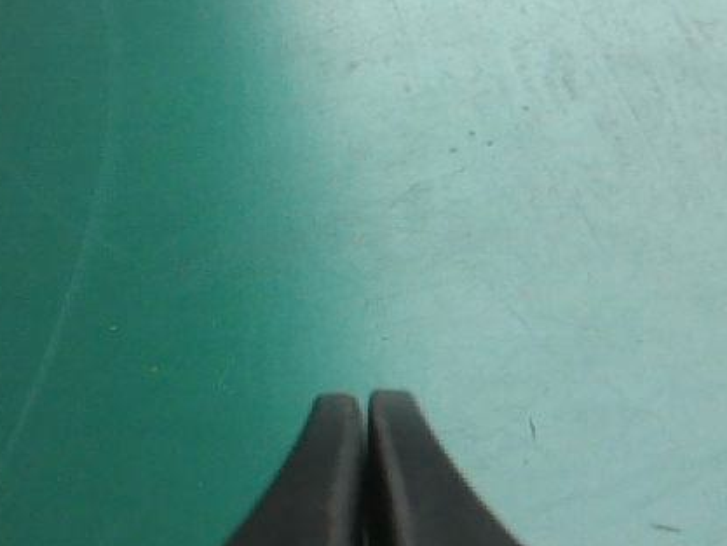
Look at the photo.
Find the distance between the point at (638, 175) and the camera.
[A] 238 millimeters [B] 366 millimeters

[B] 366 millimeters

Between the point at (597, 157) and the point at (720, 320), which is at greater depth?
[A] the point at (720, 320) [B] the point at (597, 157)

[B] the point at (597, 157)

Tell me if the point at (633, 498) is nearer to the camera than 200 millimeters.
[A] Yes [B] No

[B] No

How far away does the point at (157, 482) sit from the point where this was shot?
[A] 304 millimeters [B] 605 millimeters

[A] 304 millimeters

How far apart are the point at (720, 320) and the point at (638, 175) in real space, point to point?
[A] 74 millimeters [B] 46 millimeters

[A] 74 millimeters

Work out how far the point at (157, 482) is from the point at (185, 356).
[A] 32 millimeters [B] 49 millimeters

[B] 49 millimeters

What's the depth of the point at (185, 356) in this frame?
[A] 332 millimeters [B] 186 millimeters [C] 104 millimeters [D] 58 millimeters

[A] 332 millimeters

